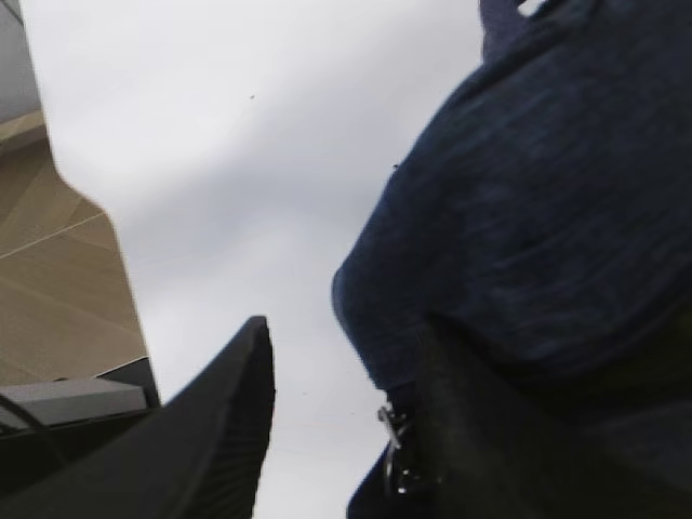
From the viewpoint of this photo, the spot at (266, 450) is 0.11 m away.
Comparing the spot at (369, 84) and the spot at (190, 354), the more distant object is the spot at (369, 84).
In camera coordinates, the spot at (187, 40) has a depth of 0.38 m.
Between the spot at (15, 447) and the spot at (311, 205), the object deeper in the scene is the spot at (15, 447).
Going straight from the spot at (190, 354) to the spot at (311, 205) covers 0.10 m.
